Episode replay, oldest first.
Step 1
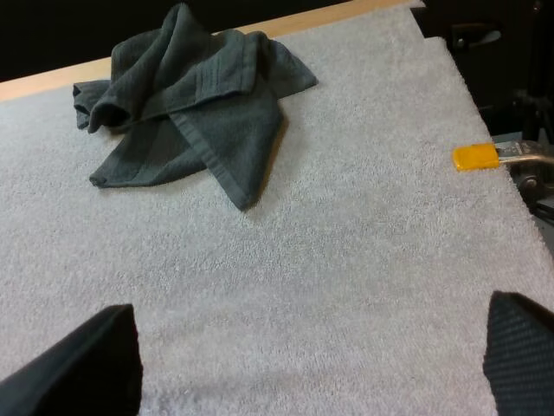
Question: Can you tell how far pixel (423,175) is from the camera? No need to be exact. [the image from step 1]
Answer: 447 millimeters

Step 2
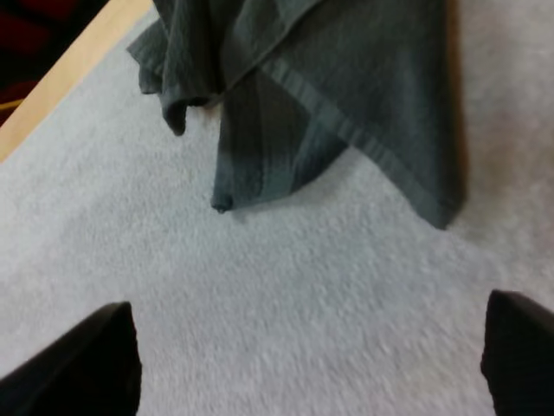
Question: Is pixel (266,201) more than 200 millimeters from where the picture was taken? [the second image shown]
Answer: yes

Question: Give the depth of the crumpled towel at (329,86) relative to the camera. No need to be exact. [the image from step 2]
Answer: 313 millimeters

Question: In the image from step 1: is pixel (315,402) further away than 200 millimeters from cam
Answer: yes

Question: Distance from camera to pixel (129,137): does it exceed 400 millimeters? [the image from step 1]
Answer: yes

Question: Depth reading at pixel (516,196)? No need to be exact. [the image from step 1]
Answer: 410 millimeters

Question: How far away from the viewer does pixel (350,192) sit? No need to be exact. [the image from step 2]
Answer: 314 millimeters

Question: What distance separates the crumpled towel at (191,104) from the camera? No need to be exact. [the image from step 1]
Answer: 547 millimeters

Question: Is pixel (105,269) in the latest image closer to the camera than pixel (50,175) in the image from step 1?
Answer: yes

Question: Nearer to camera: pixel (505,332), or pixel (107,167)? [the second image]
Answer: pixel (505,332)

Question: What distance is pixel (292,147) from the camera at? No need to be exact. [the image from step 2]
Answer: 344 millimeters

